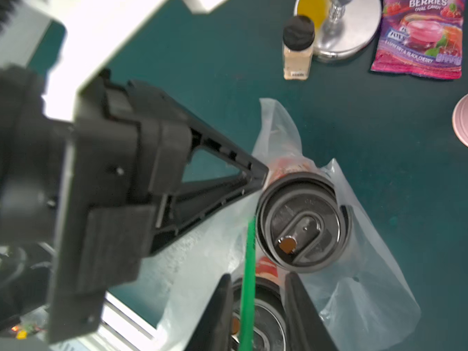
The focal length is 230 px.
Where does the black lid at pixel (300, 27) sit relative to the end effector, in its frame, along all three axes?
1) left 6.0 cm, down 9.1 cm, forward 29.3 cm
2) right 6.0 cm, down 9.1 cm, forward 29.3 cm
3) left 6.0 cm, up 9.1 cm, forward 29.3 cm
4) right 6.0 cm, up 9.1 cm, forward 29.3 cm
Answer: 4
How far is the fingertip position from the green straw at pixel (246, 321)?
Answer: 1.1 cm
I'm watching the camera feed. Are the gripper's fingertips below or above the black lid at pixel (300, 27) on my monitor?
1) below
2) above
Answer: 1
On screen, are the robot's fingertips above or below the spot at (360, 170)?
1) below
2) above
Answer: 1
